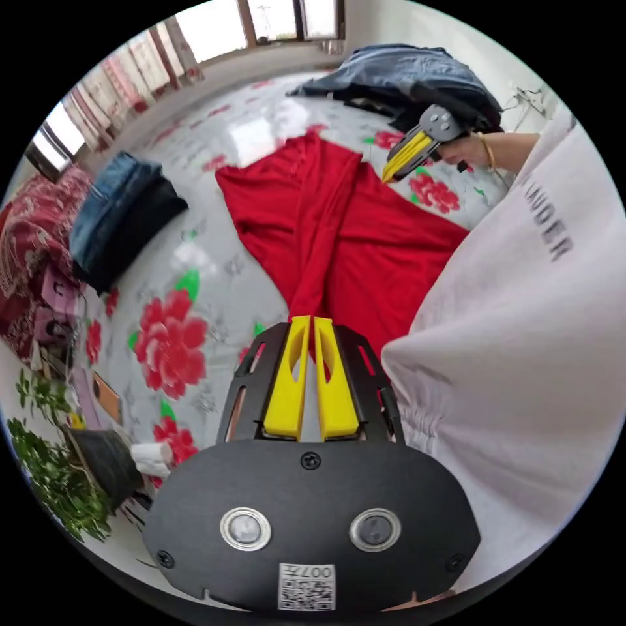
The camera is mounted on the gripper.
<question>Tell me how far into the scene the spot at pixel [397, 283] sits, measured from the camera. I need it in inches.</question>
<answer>approximately 10.4 inches</answer>
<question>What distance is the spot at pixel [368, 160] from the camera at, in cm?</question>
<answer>approximately 32.9 centimetres</answer>
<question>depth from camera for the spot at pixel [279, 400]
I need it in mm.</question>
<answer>approximately 70 millimetres</answer>
